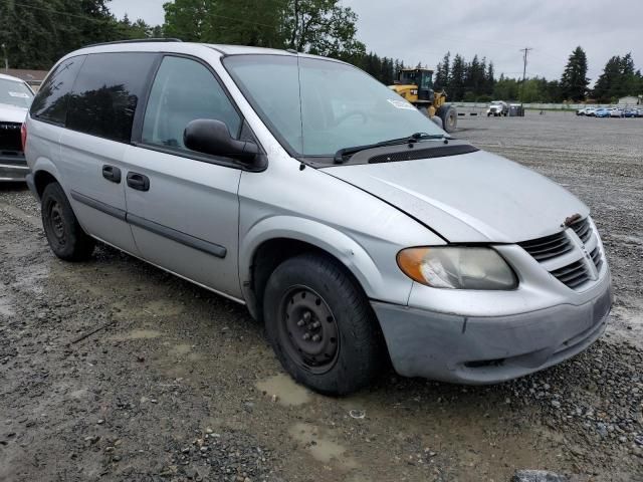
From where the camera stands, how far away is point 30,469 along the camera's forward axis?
7.46 ft

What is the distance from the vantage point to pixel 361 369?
101 inches

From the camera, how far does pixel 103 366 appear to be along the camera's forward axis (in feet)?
10.2

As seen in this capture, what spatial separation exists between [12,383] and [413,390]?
2.11 meters

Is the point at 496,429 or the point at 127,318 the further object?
the point at 127,318

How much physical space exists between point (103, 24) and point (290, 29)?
3111 cm

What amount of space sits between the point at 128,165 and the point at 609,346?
3202 millimetres

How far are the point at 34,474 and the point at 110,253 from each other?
313 centimetres

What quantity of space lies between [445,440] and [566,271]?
3.07 feet

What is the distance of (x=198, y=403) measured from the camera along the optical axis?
2742 millimetres

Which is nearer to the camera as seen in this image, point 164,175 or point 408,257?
point 408,257

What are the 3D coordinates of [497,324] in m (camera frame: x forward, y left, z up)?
(2.22, -0.71, -0.34)

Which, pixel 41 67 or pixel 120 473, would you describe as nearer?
pixel 120 473

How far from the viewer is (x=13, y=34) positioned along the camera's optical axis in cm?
5772

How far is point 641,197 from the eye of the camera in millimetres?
7781

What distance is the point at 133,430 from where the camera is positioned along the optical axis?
2.52 meters

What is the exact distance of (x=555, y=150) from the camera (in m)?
15.6

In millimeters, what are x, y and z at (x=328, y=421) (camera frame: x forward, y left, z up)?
(2607, -31, -853)

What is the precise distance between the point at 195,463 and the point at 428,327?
113cm

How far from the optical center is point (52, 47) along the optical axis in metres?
63.2

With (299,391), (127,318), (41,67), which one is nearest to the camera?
(299,391)

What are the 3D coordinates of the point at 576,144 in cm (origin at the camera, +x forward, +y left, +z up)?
(1812, -837, 319)

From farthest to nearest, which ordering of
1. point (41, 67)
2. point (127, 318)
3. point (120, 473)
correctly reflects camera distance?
point (41, 67) > point (127, 318) > point (120, 473)
